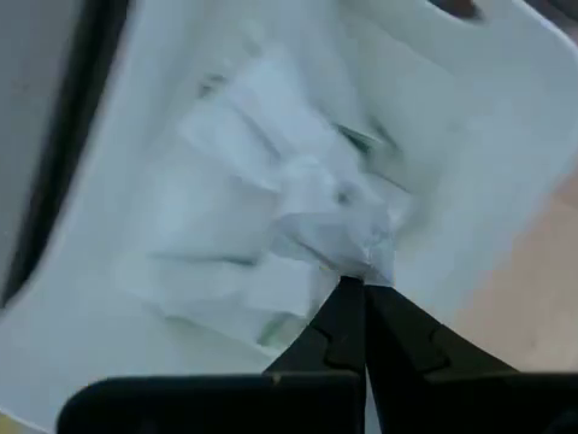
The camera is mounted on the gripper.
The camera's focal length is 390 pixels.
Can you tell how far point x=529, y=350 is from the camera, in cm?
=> I'd estimate 23.1 centimeters.
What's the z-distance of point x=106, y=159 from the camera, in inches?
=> Roughly 7.5 inches.
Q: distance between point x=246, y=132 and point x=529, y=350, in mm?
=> Just about 217 millimeters.
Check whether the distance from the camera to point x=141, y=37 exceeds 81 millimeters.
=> Yep
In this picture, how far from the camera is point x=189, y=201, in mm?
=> The camera is 192 millimeters from point x=189, y=201.
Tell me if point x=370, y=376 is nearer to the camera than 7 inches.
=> Yep
